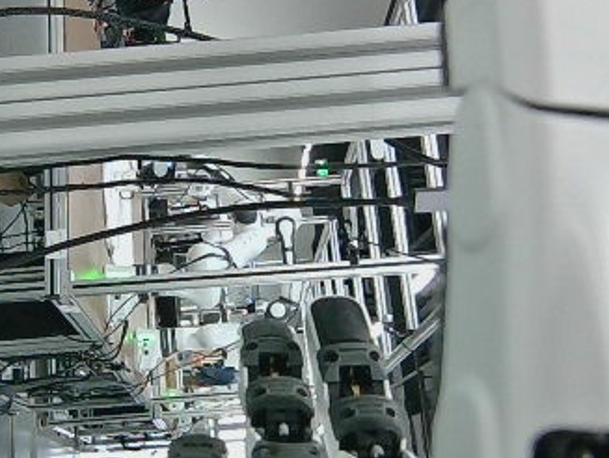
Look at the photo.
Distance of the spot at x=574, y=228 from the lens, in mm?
75
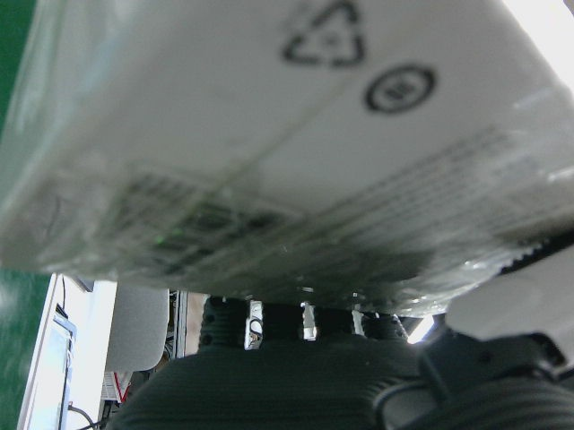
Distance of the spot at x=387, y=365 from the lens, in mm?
93
